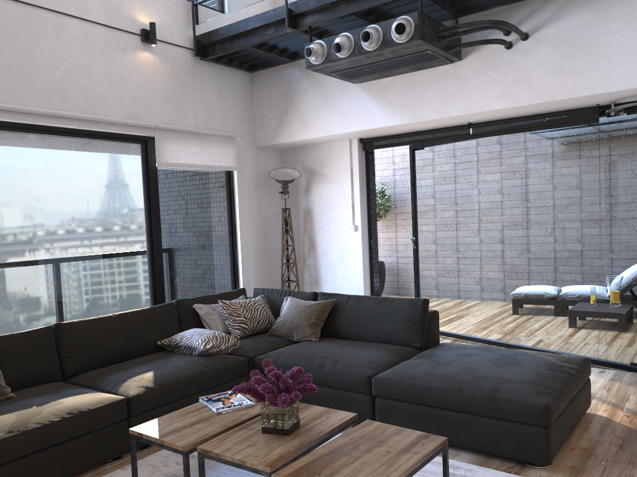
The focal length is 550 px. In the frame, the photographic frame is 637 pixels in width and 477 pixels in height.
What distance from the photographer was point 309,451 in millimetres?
2308

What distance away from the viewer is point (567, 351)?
4719 millimetres

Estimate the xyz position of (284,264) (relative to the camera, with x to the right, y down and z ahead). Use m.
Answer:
(-0.35, 0.18, 5.67)

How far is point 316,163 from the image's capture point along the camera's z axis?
571 centimetres

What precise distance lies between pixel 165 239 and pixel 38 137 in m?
1.33

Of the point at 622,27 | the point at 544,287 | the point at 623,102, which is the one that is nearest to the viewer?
the point at 622,27

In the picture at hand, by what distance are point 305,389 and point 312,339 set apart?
5.60 feet

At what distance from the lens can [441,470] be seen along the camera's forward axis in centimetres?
276

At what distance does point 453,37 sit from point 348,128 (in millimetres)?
1329

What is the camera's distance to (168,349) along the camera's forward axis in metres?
3.98

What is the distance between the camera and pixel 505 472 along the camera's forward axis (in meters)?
2.72

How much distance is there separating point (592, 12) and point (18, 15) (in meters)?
3.92

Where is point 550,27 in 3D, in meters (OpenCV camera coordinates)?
(1.64, -1.56, 3.91)

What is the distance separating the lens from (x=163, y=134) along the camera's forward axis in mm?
4749

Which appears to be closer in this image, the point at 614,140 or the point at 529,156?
the point at 614,140

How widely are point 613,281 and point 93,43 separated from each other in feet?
14.6

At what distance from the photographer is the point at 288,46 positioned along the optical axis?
16.1 ft

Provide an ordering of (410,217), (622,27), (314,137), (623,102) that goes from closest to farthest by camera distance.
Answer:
(622,27) → (623,102) → (314,137) → (410,217)

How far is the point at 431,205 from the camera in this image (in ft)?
19.2

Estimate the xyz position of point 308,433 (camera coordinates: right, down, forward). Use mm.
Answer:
(-42, 818, 2418)

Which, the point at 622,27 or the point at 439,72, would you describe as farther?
the point at 439,72

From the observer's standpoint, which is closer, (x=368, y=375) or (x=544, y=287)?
(x=368, y=375)

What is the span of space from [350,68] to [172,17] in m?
1.71
